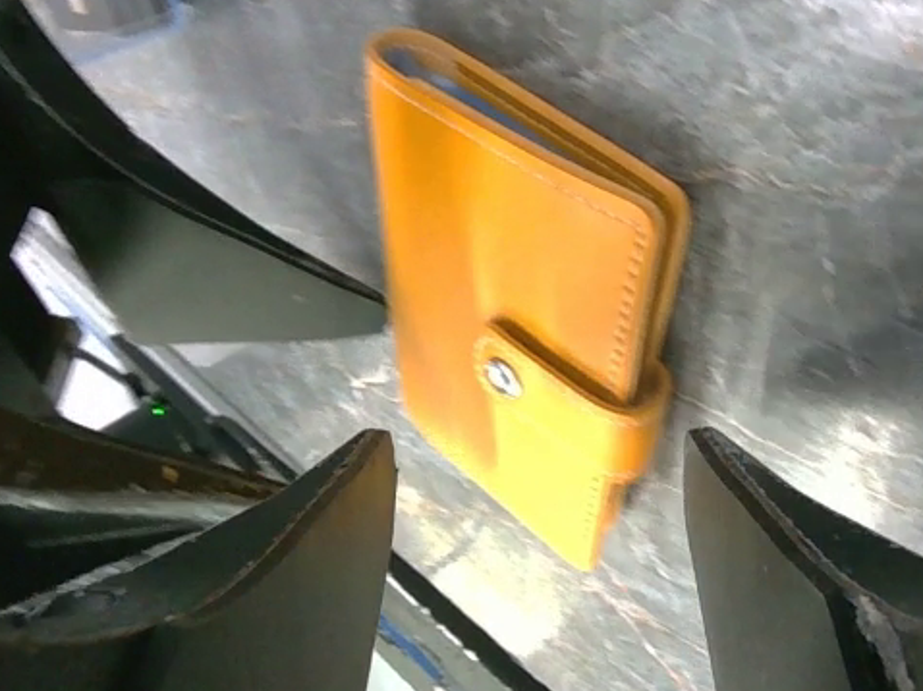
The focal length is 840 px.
**Is 8 cm more than the distance from the fingertips to the card holder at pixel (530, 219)? Return JSON.**
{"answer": true}

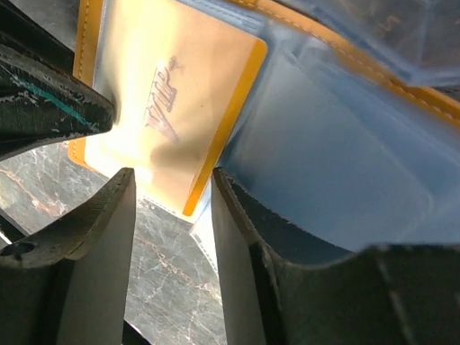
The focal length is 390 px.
**Is 2 cm more than the distance from the fingertips to the gold card at pixel (179, 60)? Return JSON.**
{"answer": false}

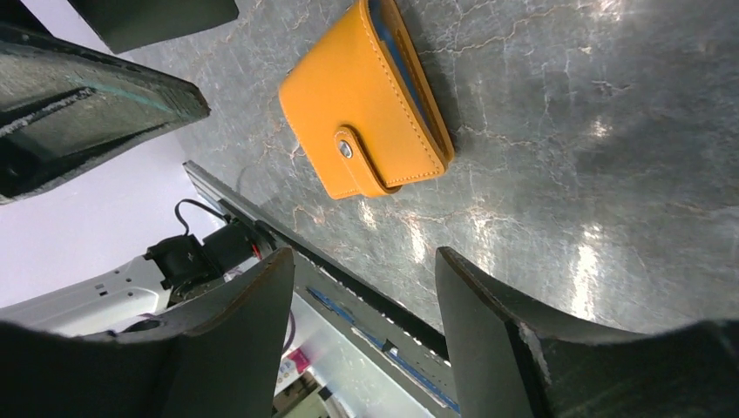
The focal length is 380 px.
**Is 2.5 cm more than the distance from the fingertips to the card holder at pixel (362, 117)? Return JSON.**
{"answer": false}

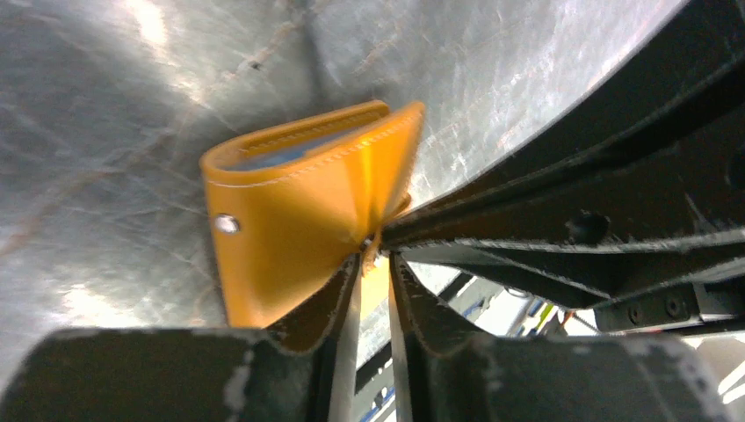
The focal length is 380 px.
**Is 10 cm more than the distance from the fingertips to the wallet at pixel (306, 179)? Return JSON.**
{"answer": true}

